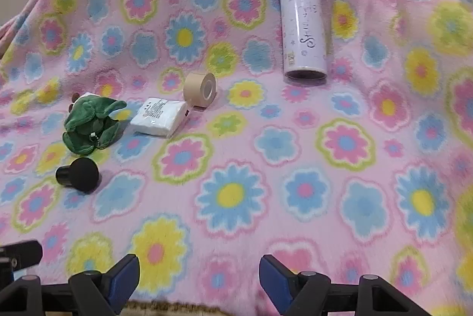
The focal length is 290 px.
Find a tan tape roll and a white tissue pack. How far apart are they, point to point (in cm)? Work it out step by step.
Tan tape roll: at (199, 91), depth ≈ 34.5 cm
White tissue pack: at (159, 116), depth ≈ 33.1 cm
Offset in the image plane ≈ 6.0 cm
Depth offset = 34.5 - 33.1 = 1.4 cm
Total distance = √(offset in the image plane² + depth offset²) = √(6.0² + 1.4²) = 6.2 cm
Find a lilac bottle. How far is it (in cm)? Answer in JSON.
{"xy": [303, 21], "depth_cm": 32.4}
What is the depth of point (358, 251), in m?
0.203
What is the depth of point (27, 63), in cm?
44.4
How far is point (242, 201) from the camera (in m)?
0.255
